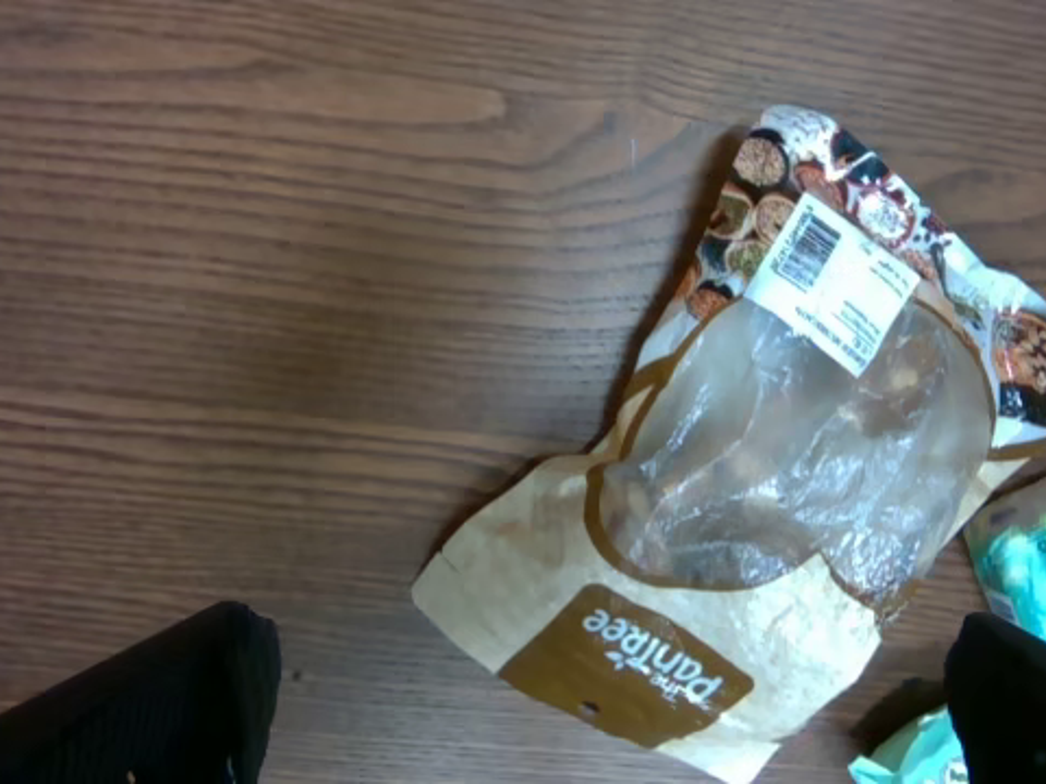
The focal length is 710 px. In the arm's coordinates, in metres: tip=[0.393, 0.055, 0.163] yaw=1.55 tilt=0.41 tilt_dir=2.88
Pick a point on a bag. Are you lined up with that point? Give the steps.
Bag: at (674, 584)
Where the gripper would land: (558, 461)
Error right in the picture ≈ 0.035 m
Error up in the picture ≈ -0.033 m
Picture right, in the arm's axes = (cos(yaw), sin(yaw)) = (cos(1.55), sin(1.55)) = (0.021, 1.000)
Picture up, in the arm's axes = (-sin(yaw), cos(yaw)) = (-1.000, 0.021)
Move = error right × picture right + error up × picture up = 0.035 × (0.021, 1.000) + (-0.033) × (-1.000, 0.021) = (0.034, 0.034) m
New position = tip + move = (0.393, 0.055) + (0.034, 0.034) = (0.427, 0.089) m
Distance to move = √(0.034² + 0.034²) = 0.048 m
Lined up (within 0.02 m)? 0.048 ≥ 0.02, so no
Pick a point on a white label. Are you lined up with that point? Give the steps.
White label: at (833, 284)
Where the gripper would land: (558, 461)
Error right in the picture ≈ 0.083 m
Error up in the picture ≈ 0.061 m
Picture right, in the arm's axes = (cos(yaw), sin(yaw)) = (cos(1.55), sin(1.55)) = (0.021, 1.000)
Picture up, in the arm's axes = (-sin(yaw), cos(yaw)) = (-1.000, 0.021)
Move = error right × picture right + error up × picture up = 0.083 × (0.021, 1.000) + 0.061 × (-1.000, 0.021) = (-0.059, 0.084) m
New position = tip + move = (0.393, 0.055) + (-0.059, 0.084) = (0.334, 0.139) m
Distance to move = √((-0.059)² + 0.084²) = 0.103 m
Lined up (within 0.02 m)? 0.103 ≥ 0.02, so no
